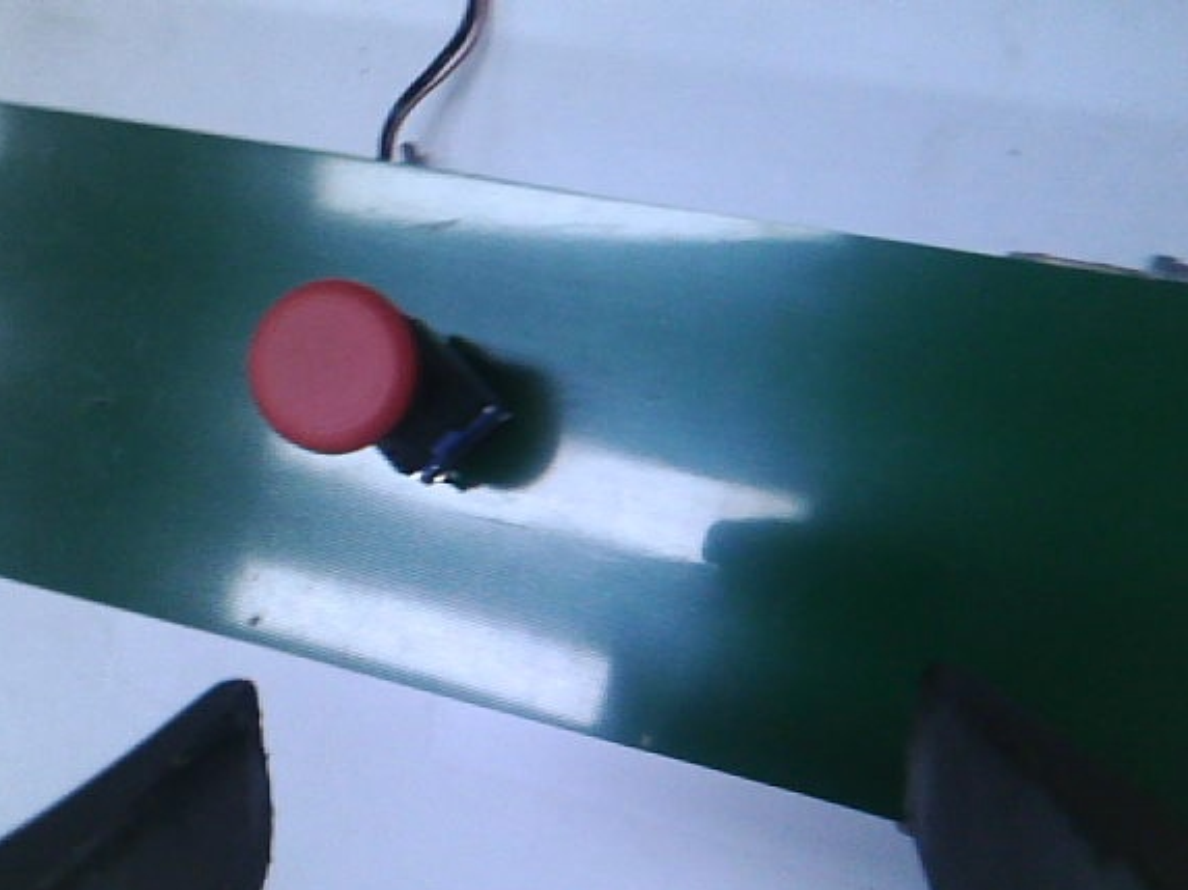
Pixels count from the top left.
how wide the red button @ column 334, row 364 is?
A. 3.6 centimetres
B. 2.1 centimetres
A
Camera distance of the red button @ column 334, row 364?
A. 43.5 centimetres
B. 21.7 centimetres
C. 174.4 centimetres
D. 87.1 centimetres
B
